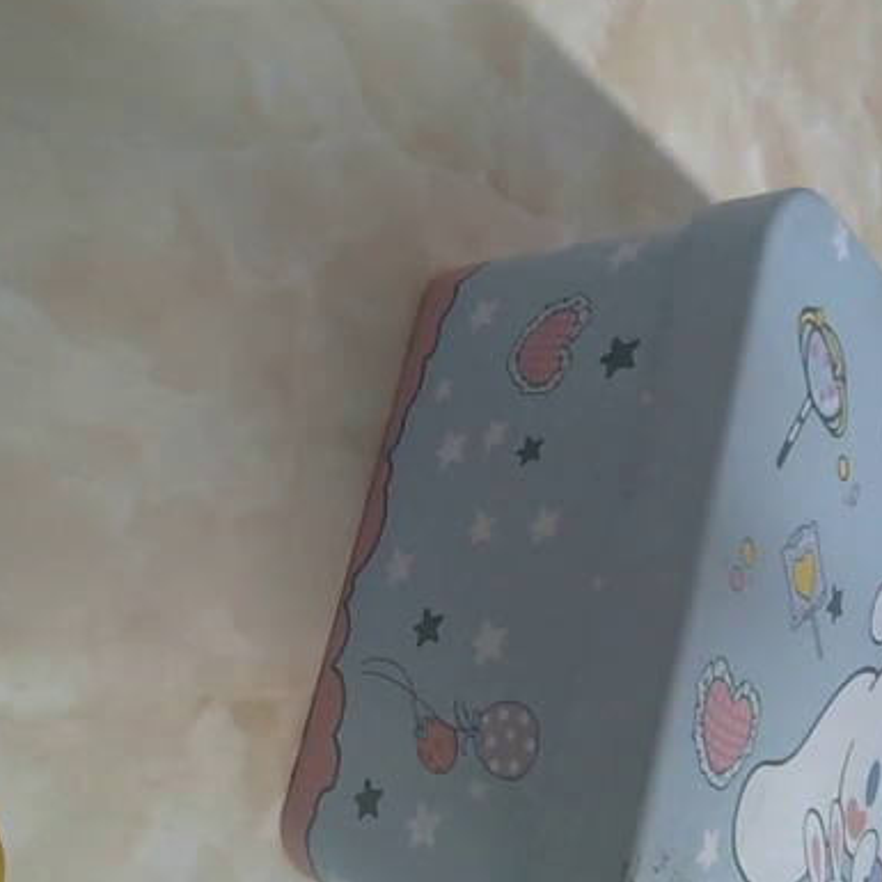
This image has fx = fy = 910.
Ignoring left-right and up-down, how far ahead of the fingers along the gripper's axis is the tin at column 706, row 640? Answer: 30 millimeters
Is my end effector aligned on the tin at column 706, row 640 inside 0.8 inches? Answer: nope
